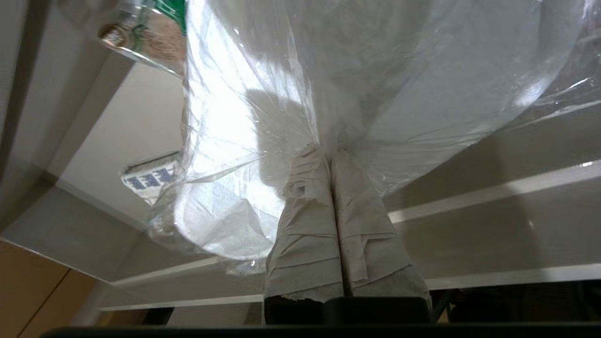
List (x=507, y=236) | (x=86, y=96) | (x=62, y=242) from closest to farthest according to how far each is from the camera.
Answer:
(x=507, y=236), (x=86, y=96), (x=62, y=242)

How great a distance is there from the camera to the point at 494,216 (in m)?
0.21

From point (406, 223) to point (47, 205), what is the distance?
824 mm

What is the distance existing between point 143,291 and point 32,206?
0.35m

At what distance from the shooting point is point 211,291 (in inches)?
16.95

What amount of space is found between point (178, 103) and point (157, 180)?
194 millimetres

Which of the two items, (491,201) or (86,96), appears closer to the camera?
(491,201)

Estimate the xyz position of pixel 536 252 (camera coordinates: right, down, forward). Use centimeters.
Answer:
(13.8, 4.9, 18.5)

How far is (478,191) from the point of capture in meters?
0.22

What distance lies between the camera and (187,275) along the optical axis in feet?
1.71

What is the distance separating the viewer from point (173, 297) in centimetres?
50.2

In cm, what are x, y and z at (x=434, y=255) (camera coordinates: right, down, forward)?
(9.4, 6.2, 22.5)

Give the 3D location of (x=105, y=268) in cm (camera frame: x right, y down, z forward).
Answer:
(-50.4, 24.2, 74.7)

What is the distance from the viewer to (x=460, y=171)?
24.1cm

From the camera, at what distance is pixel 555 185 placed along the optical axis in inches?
7.61

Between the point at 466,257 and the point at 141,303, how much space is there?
60.1 cm

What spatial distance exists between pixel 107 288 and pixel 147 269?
0.23 meters

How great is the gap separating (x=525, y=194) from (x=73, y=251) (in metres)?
0.89

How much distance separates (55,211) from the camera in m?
0.71

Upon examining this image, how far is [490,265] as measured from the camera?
0.20 metres

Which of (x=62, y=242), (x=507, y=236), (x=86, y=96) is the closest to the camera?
(x=507, y=236)

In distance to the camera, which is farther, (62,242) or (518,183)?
(62,242)

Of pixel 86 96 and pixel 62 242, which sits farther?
pixel 62 242
